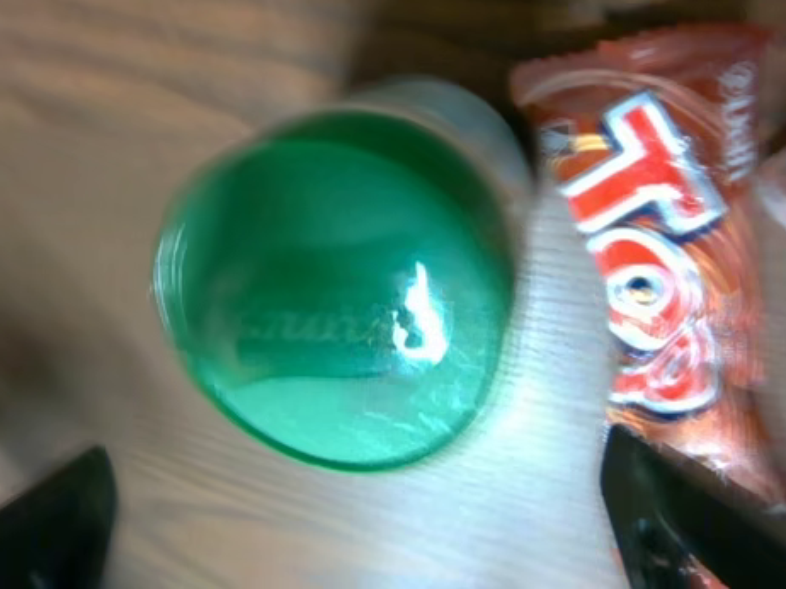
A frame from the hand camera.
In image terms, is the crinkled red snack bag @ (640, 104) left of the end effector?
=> No.
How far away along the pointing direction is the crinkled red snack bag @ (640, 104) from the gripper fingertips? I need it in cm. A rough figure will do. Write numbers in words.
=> Five centimetres.
